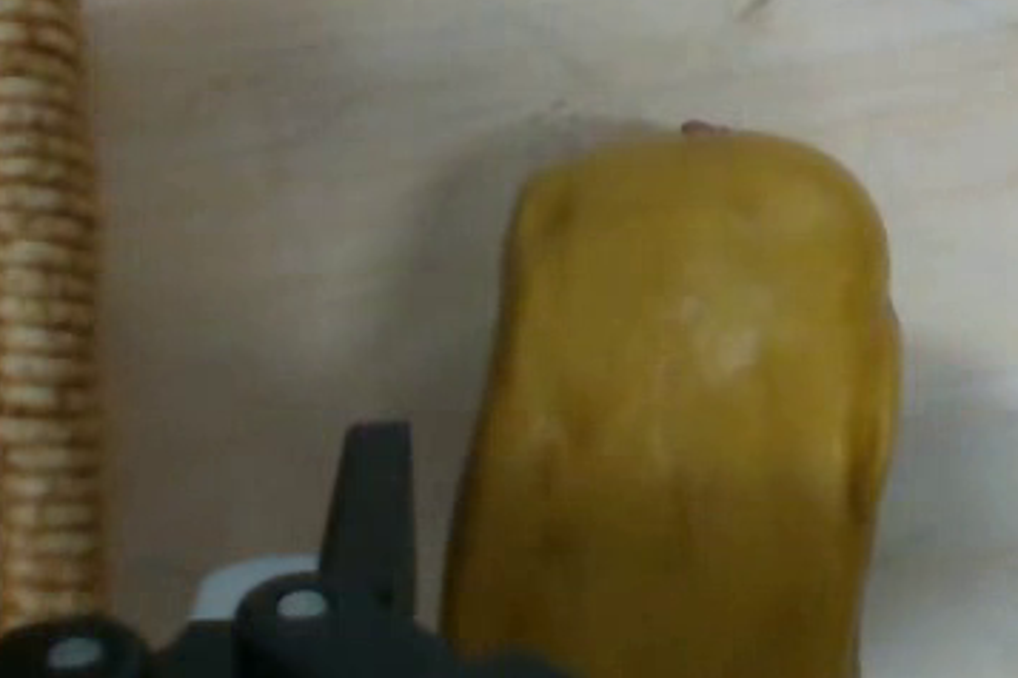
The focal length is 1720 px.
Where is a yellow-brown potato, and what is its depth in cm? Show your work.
Location: (691, 417)
Endpoints: (482, 409), (887, 459)
Span in pixels = sqrt((887 - 482)**2 + (459 - 409)**2) = 408 px
Physical span ~ 4.9 cm
Depth = focal length * physical span / span in pixels = 1720 * 4.9 / 408 = 20.7 cm
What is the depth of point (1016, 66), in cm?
24.6
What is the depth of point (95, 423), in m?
0.177
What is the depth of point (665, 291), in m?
0.205
